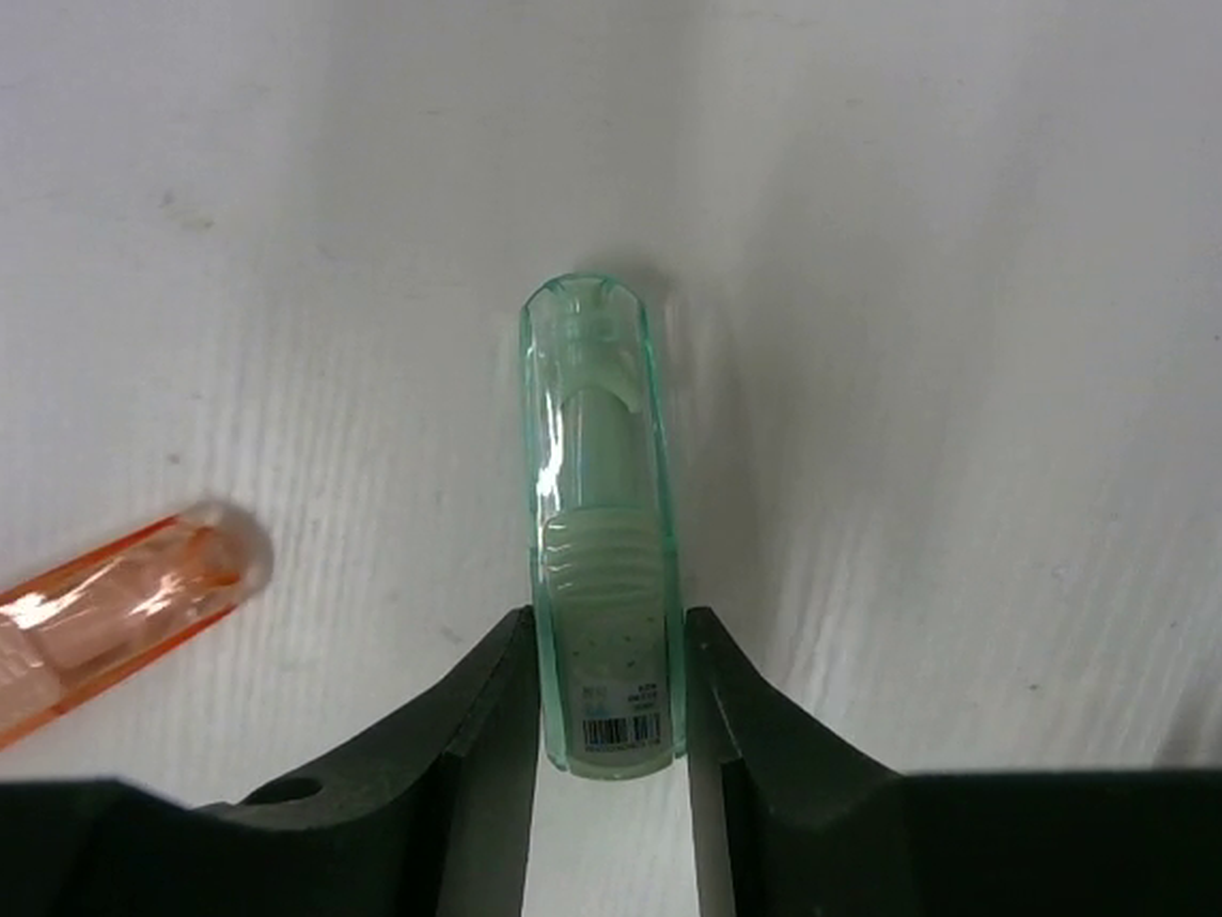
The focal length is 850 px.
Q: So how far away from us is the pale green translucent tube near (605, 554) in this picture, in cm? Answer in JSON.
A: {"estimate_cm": 13.7}
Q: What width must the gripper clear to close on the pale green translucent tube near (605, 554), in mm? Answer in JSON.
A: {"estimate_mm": 24}
